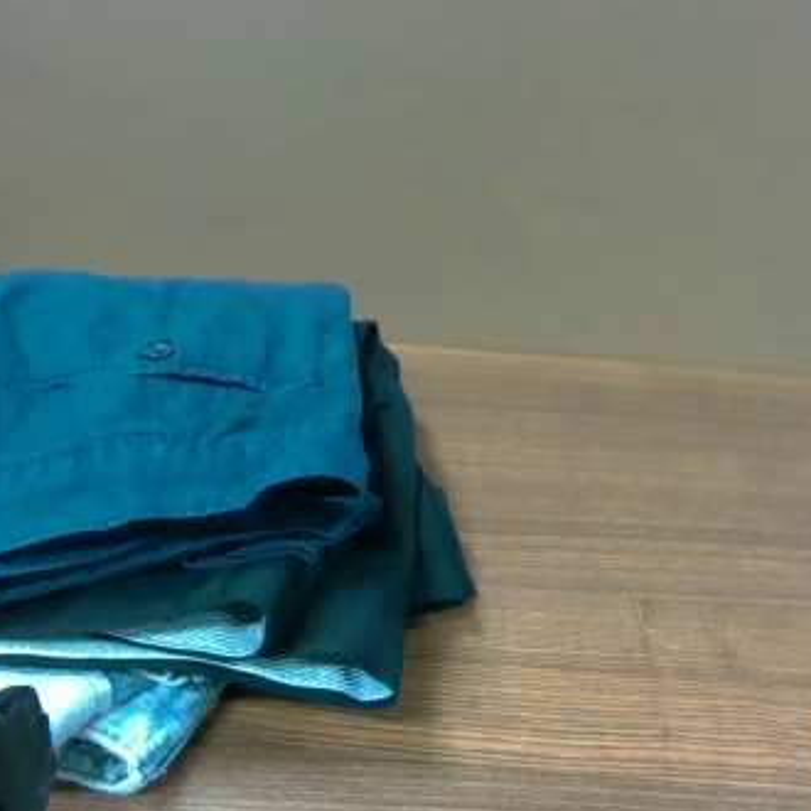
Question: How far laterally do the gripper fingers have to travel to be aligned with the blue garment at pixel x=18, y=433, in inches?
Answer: My estimate is 6.4 inches left.

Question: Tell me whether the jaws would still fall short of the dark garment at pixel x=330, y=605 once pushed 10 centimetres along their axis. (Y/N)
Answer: Y

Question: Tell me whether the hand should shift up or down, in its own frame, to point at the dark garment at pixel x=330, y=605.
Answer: Move the gripper down.

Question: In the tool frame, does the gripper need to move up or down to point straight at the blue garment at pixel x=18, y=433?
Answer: Shift down.

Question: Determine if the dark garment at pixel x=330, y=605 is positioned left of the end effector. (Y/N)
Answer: Y

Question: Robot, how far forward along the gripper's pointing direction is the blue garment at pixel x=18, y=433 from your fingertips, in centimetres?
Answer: About 20.5 centimetres along the axis.

